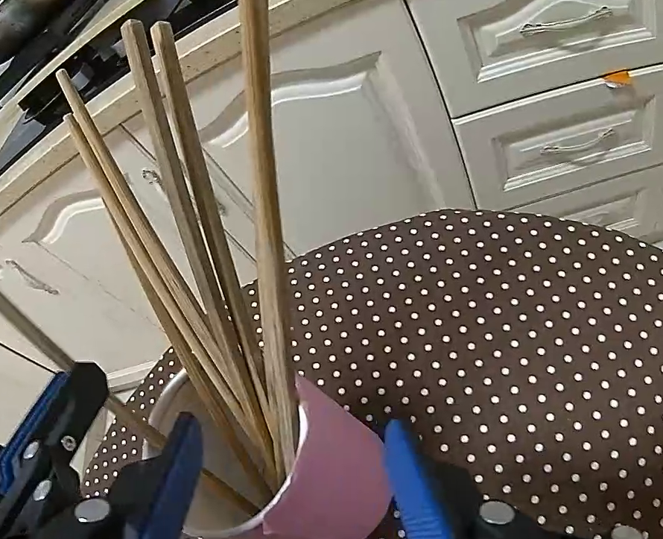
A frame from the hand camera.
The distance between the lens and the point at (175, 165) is 140 millimetres.
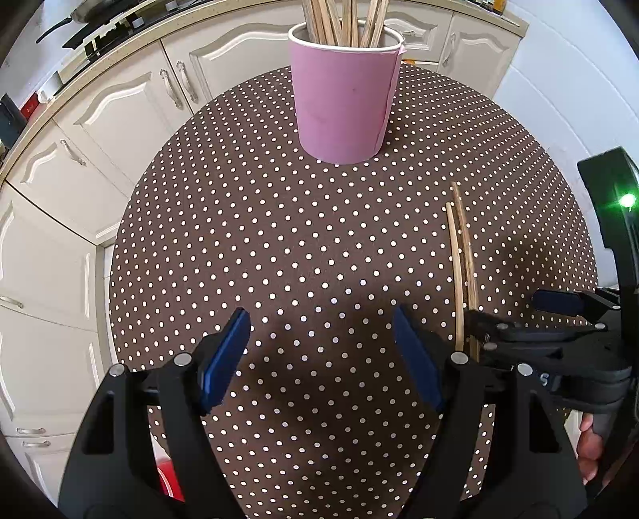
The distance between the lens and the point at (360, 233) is 174 millimetres.
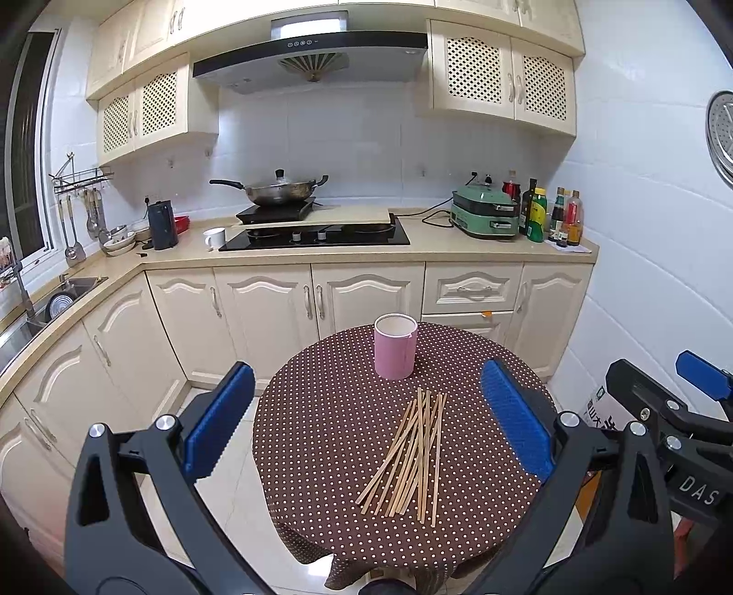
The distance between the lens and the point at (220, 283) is 980 millimetres.
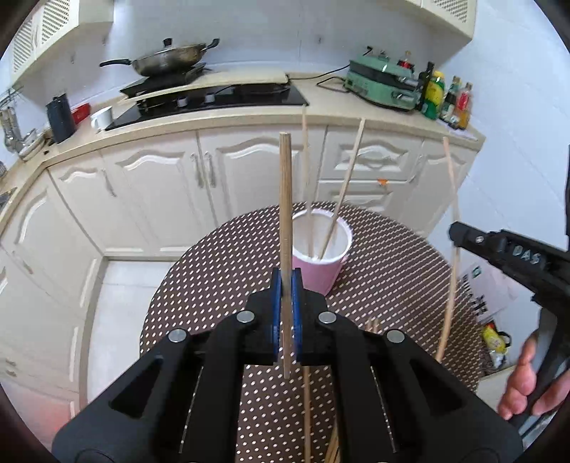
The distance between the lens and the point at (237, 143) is 630 millimetres.
